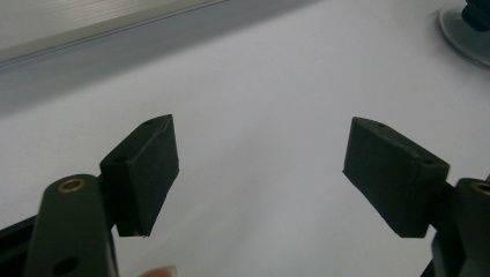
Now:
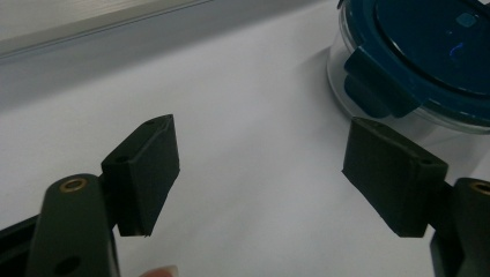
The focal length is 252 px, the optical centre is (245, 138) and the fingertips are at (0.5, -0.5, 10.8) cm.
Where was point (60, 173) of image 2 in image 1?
[59, 175]
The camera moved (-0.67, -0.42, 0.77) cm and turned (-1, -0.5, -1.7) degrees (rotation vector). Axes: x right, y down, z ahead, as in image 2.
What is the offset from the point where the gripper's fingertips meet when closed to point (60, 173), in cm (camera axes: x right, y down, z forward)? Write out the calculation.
Match in image 1: (59, 175)
Lens distortion: small
Without the rotation = (59, 175) rotated by (1, 0.5, 1.7) degrees = (62, 165)
Shift in y = 165 - 173 = -8 px, too small to triangulate
Estimated depth ~ 14.7 cm
Right of the camera = (x - centre x) * depth / focal length = (60 - 245) * 14.7 / 252 = -10.8 cm
Down from the camera = (y - centre y) * depth / focal length = (173 - 138) * 14.7 / 252 = 2.0 cm
From the fingertips = (right, down, depth) - fingertips = (-10.8, 2.0, 14.7) - (0.5, -0.5, 10.8) = (-11.3, 2.5, 3.9) cm
Would the fingertips close on that exact spot? no
